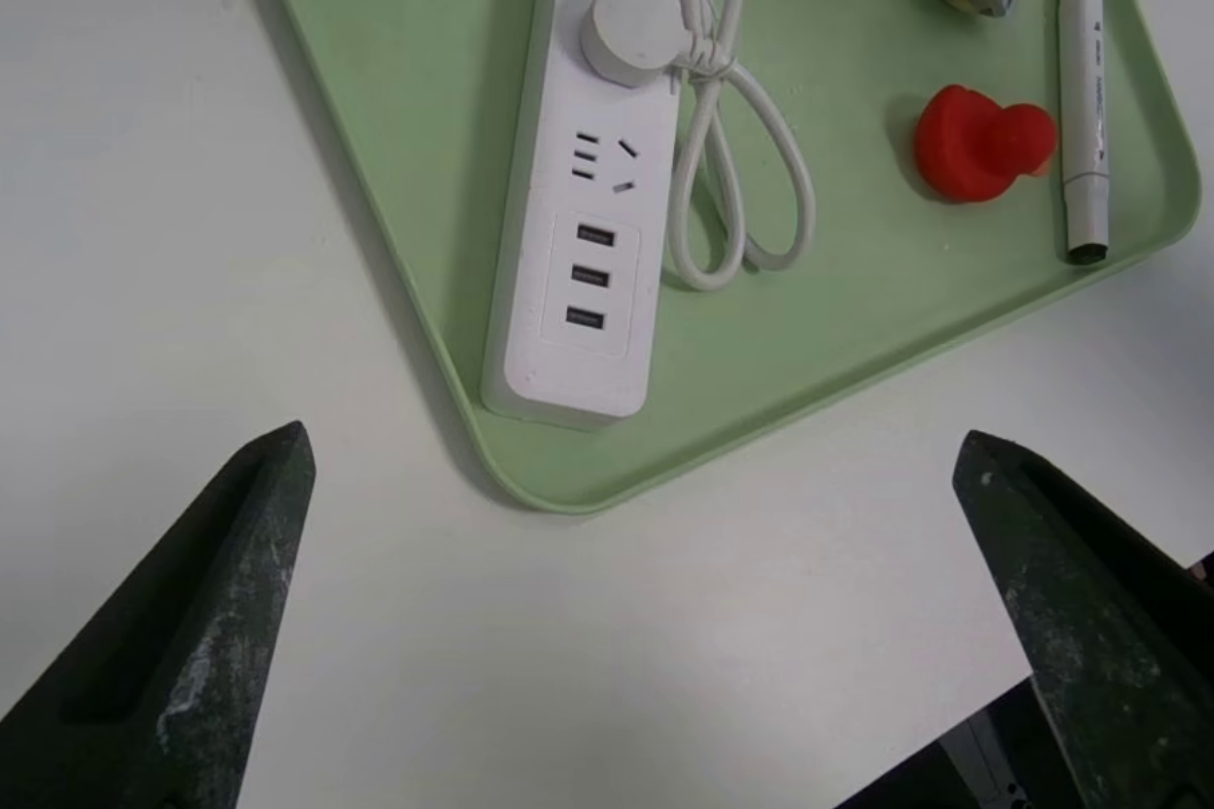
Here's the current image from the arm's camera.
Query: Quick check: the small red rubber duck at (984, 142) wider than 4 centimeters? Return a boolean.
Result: true
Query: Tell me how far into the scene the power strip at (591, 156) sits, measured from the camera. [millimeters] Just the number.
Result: 279
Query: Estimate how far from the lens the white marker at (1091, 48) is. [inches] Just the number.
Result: 15.1
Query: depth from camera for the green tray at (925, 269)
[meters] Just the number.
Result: 0.358
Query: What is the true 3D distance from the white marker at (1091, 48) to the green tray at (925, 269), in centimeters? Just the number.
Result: 14.0
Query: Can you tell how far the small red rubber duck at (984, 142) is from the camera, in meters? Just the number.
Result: 0.342
